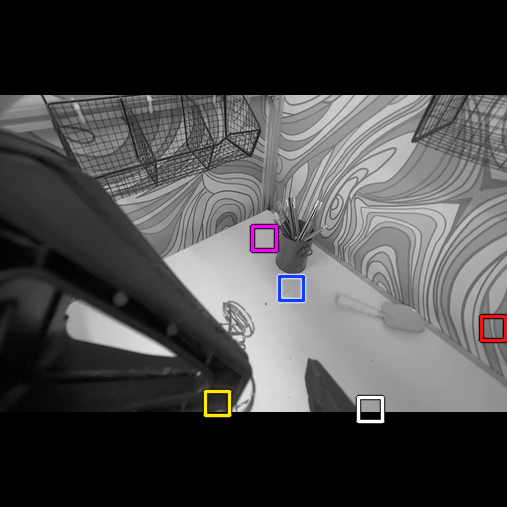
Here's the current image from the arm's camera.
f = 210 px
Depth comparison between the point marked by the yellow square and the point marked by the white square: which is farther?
The point marked by the white square is further.
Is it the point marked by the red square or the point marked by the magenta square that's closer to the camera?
The point marked by the red square is nearer the lens.
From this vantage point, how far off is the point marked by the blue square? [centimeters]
Around 58.3cm.
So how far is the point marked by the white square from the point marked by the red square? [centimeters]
31.6cm or so.
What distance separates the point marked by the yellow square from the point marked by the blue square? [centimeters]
Best guess: 53.1cm.
